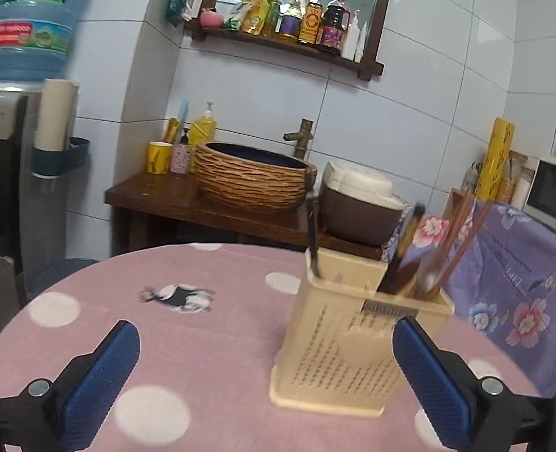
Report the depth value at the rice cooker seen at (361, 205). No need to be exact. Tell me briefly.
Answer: Looking through the camera, the rice cooker seen at (361, 205) is about 79 centimetres away.
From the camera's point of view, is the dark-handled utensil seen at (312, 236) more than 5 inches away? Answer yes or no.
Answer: Yes.
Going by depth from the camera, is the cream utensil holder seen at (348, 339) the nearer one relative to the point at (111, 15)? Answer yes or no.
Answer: Yes.
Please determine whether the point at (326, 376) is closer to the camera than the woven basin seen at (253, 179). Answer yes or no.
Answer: Yes.
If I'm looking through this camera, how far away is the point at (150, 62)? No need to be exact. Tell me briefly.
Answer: The distance from the camera to the point at (150, 62) is 84 centimetres.
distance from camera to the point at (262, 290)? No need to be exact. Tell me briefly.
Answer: Relative to the camera, the point at (262, 290) sits at a depth of 51 centimetres.
